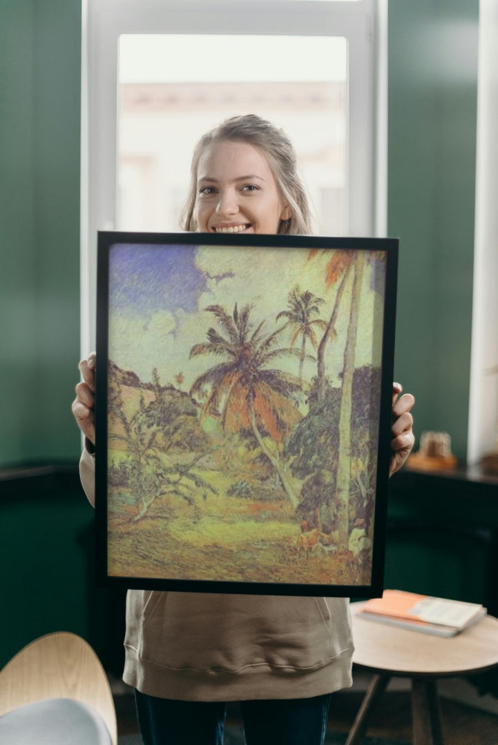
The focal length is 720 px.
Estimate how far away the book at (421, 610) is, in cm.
194.8
